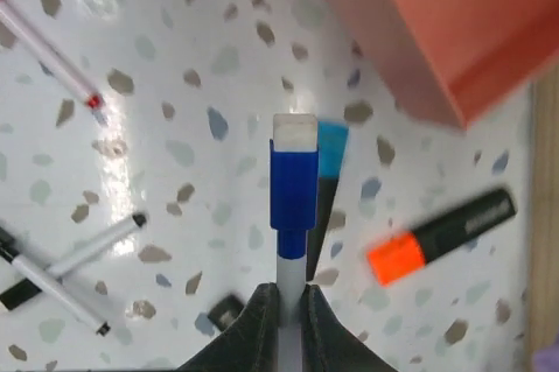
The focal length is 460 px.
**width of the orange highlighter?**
around 2.4 cm

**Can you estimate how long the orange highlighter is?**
around 10.6 cm

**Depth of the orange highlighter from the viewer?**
around 30.4 cm

